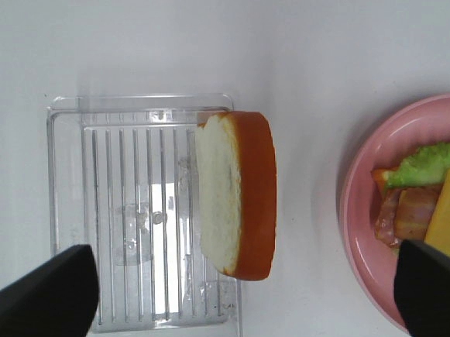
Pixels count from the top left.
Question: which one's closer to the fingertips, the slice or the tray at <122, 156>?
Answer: slice

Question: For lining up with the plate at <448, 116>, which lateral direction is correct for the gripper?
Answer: right

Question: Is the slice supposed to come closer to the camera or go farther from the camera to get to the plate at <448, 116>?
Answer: farther

